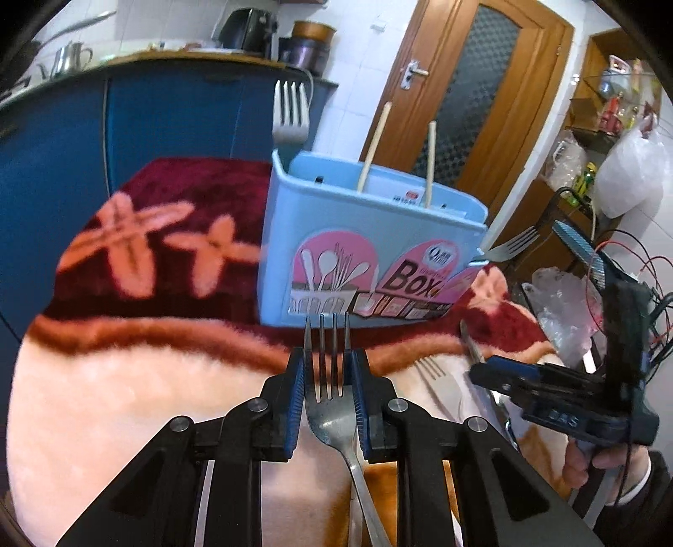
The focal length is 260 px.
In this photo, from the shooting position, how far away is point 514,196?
3.714 ft

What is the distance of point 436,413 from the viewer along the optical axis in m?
0.162

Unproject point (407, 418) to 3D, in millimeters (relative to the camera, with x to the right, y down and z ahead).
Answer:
(23, 40, 70)

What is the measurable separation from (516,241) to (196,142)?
0.781 meters

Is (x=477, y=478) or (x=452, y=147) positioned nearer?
(x=477, y=478)

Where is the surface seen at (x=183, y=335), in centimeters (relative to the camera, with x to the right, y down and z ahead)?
(-9.8, 3.1, 15.1)

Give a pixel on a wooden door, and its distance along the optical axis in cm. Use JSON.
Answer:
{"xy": [470, 92], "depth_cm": 89.2}

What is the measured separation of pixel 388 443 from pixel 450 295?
182mm

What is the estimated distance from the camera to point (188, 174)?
30.3cm

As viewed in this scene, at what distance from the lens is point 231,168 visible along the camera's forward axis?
34.6 centimetres

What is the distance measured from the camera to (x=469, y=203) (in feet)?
0.713

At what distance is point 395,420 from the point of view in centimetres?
7.1

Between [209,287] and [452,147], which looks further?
[452,147]

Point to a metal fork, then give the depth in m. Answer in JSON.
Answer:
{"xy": [330, 399], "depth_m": 0.115}

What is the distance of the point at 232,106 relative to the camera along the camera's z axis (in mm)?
628

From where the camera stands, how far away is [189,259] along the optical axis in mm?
199

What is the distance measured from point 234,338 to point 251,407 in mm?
95

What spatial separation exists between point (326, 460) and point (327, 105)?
1.592m

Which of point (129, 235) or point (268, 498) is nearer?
point (268, 498)
